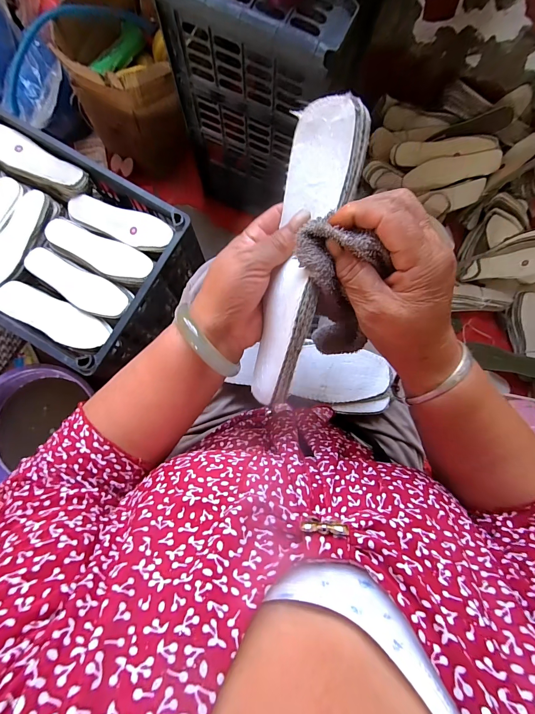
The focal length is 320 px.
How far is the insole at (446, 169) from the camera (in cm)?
81.7
